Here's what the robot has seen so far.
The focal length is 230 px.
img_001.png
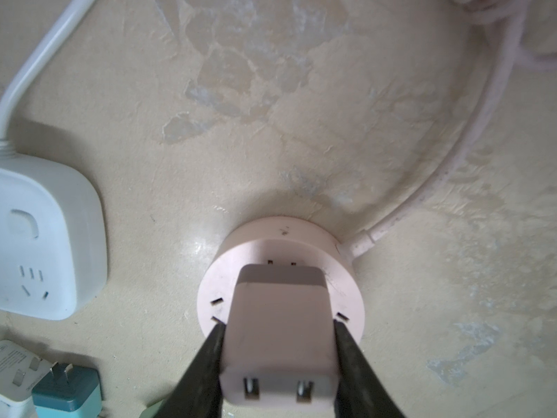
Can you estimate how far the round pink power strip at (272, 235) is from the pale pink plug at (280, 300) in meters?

0.040

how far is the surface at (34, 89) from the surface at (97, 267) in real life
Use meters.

0.109

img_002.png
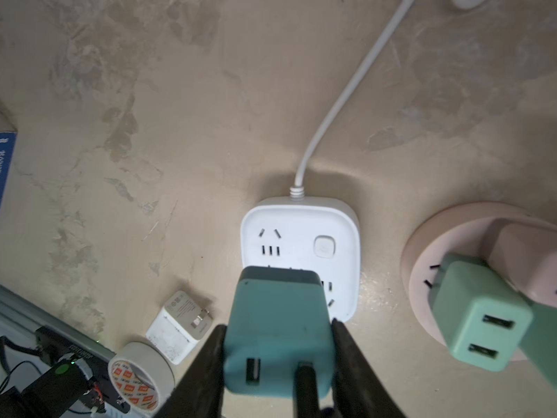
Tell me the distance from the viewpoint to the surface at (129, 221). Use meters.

0.275

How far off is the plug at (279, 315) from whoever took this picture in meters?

0.092

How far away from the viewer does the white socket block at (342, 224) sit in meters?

0.171

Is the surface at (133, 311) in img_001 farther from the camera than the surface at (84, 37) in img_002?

No

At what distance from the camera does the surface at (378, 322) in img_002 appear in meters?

0.216

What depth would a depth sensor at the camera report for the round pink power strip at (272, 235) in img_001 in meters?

0.128

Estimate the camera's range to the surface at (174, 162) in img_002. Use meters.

0.235

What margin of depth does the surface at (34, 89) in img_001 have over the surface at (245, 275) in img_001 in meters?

0.033

